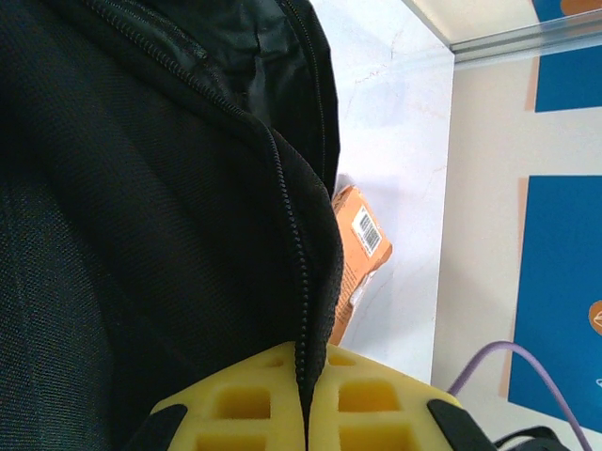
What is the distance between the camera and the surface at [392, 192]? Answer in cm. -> It's about 52.1 centimetres away.
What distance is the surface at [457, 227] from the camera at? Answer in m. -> I'd say 0.731 metres.
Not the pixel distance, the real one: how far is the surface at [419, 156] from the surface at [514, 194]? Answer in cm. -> Roughly 22.7 centimetres.
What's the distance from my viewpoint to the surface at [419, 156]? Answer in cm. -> 58.0 centimetres, roughly.
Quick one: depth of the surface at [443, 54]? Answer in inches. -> I'd say 24.8 inches.
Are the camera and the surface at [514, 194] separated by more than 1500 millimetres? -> No.
